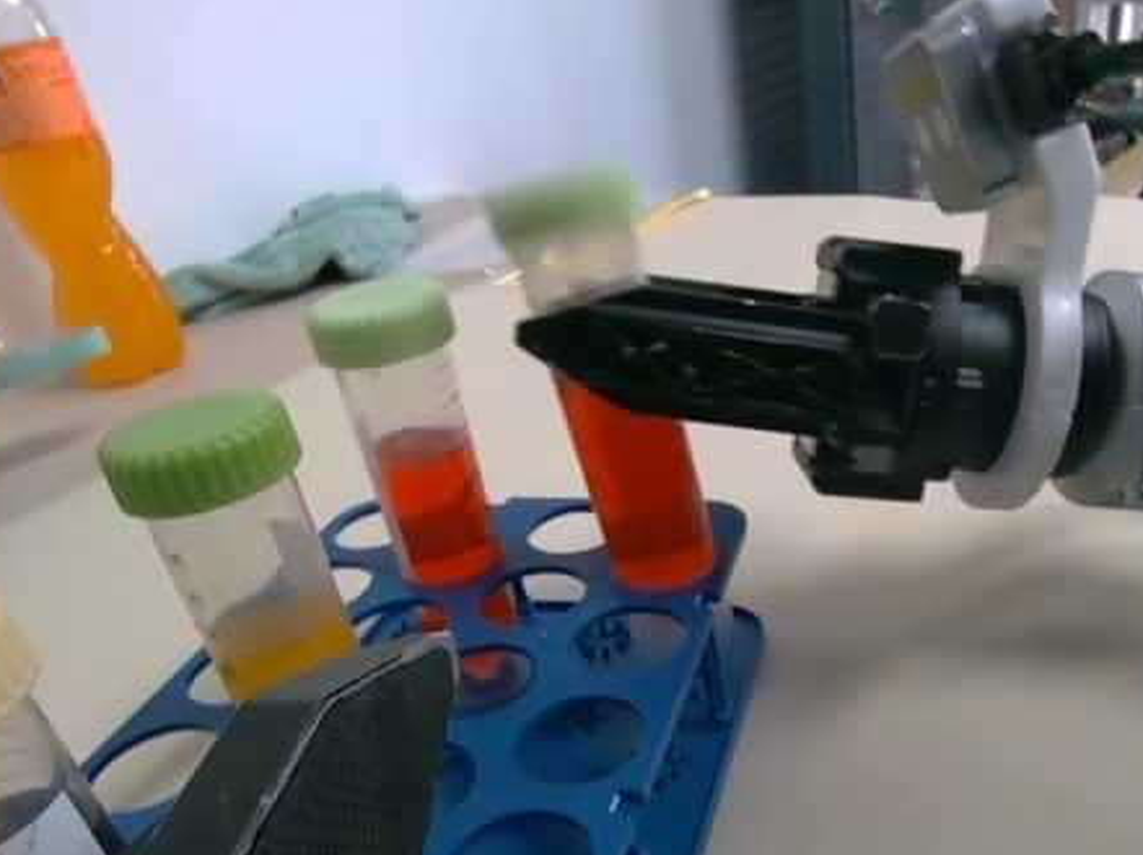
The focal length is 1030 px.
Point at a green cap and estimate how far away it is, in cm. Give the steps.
Location: (208, 452)
Edges: (109, 484), (291, 423)
Size in pixels = √((291 - 109)² + (484 - 423)²) = 192 px
Real size ≈ 3.3 cm
Distance = focal length × real size / size in pixels = 1030 × 3.3 / 192 = 17.7 cm
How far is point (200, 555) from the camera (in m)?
0.192
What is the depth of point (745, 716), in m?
0.282
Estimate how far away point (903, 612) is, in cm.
30.7
